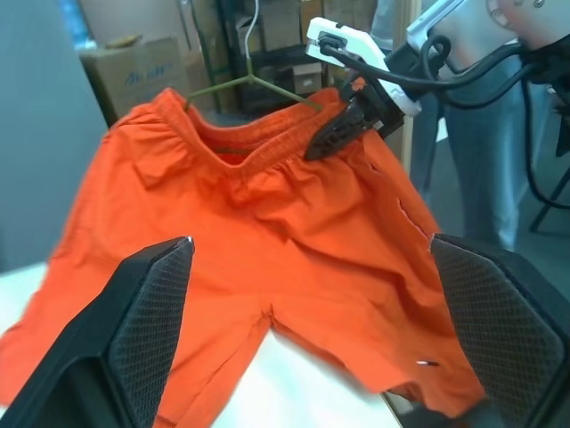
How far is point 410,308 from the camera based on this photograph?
0.33m

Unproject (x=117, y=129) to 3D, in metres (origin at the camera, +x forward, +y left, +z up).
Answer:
(0.366, 0.176, 0.090)

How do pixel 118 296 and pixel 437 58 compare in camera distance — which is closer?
pixel 118 296

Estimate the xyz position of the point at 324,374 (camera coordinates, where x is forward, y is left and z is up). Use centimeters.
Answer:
(27.7, -3.1, -12.6)

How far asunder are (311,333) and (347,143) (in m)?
0.18

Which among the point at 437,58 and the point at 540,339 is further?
the point at 437,58

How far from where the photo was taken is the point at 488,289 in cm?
7.7

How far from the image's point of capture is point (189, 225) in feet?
1.27

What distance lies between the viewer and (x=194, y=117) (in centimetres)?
37.6

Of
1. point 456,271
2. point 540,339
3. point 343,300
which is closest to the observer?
point 540,339

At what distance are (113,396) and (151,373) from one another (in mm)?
11

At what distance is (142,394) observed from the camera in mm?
68

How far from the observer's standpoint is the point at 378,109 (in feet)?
0.98

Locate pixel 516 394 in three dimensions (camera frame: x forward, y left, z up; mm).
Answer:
(68, -46, -35)

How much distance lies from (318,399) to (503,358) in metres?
0.22

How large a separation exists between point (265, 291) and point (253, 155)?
0.453 feet

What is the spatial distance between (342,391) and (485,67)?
27.0cm

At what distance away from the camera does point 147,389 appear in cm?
7.0

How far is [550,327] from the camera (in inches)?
2.38

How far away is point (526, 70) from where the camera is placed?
27.5 cm

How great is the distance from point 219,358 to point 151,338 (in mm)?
235

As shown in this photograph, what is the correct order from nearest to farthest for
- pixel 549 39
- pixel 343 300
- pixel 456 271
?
pixel 456 271 < pixel 549 39 < pixel 343 300

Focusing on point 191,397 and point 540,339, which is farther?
point 191,397
